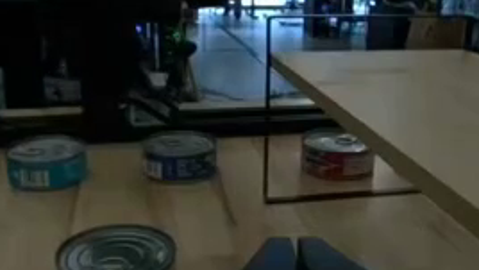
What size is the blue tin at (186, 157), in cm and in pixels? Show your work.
True size ≈ 7.4 cm
Edges: (145, 157), (215, 157)
Size in pixels = 215 - 145 = 70 px
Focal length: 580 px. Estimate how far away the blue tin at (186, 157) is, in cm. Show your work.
Distance = focal length × true size / size in pixels = 580 × 7.4 / 70 = 61.3 cm
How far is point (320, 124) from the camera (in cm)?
79.8
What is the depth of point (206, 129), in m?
0.77
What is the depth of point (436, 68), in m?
0.48
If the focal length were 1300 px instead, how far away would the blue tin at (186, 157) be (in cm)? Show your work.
Distance = focal length × true size / size in pixels = 1300 × 7.4 / 70 = 137.4 cm
